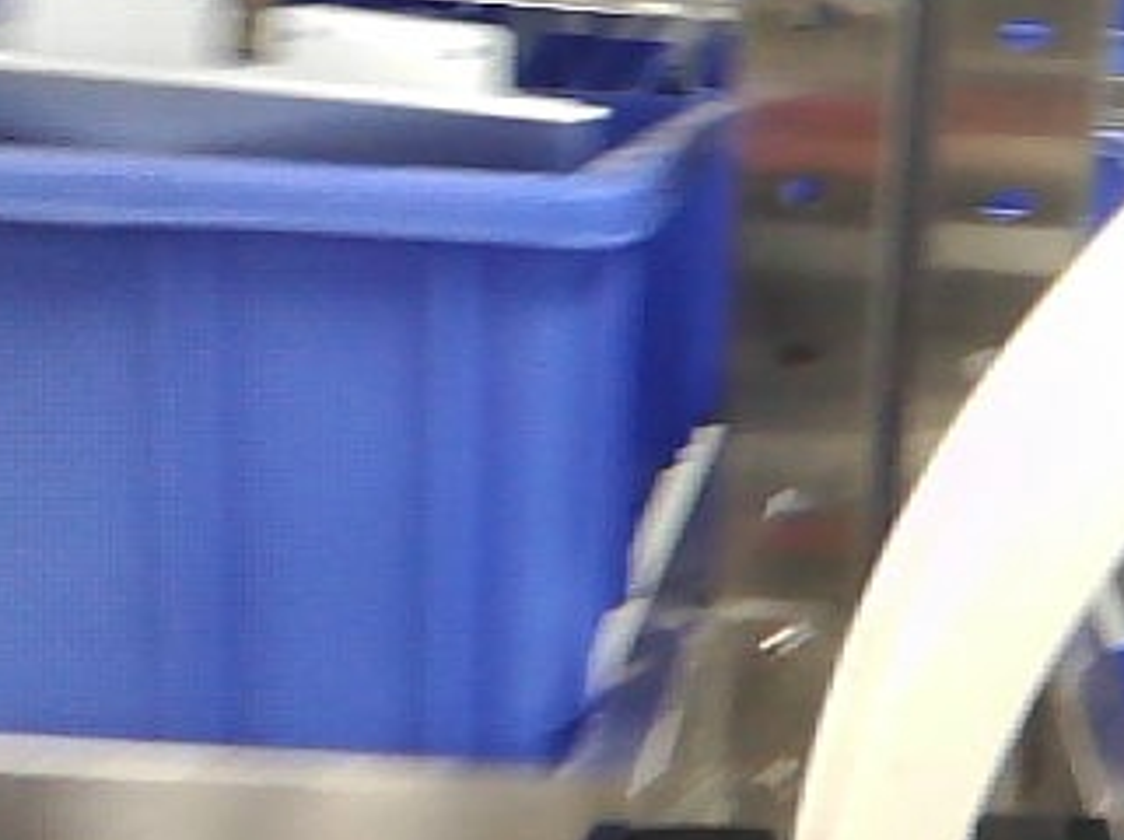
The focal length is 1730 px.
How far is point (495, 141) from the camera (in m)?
0.48
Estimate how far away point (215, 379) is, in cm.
43.2
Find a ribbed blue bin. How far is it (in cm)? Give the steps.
Position in the image: (134, 449)
Edge pixels: (229, 162), (229, 740)
Size in the image = 740 - 162 = 578 px
Physical size ≈ 15.1 cm
Distance from the camera = focal length · physical size / size in the image = 1730 · 15.1 / 578 = 45.2 cm
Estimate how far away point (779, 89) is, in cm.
49.2
